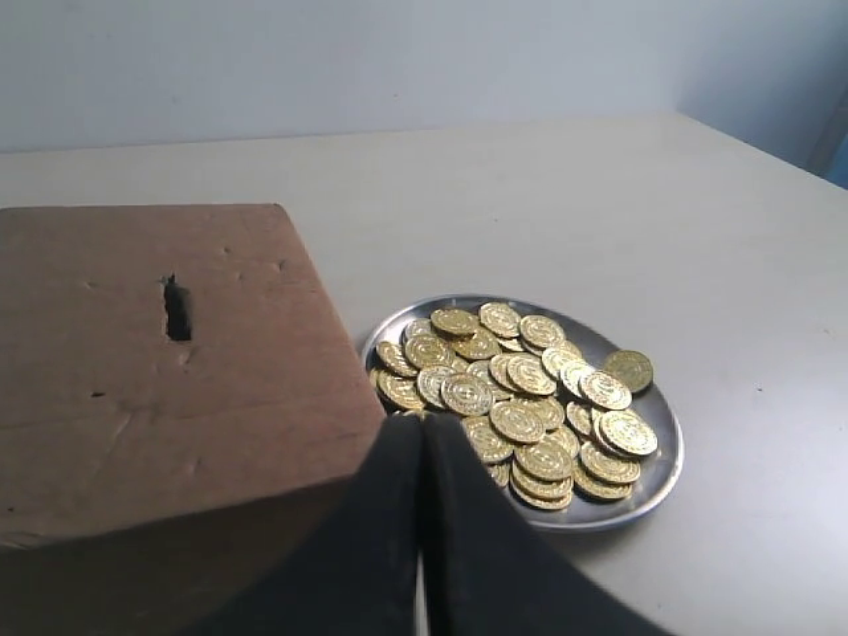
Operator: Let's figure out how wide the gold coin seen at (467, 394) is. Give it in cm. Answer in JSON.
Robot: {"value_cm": 3.3}
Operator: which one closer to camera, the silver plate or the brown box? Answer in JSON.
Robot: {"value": "brown box"}
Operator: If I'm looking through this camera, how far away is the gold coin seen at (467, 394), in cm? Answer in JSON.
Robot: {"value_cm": 40.7}
